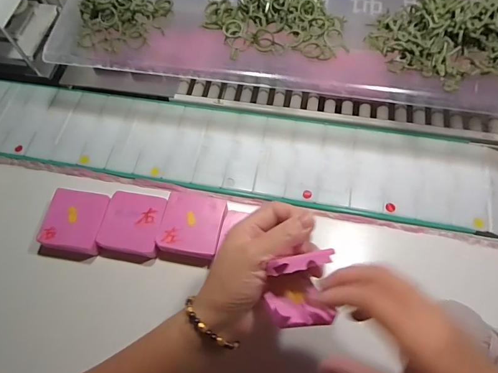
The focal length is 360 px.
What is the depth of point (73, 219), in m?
0.412
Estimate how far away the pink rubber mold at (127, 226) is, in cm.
41.9
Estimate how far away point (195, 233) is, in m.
0.403
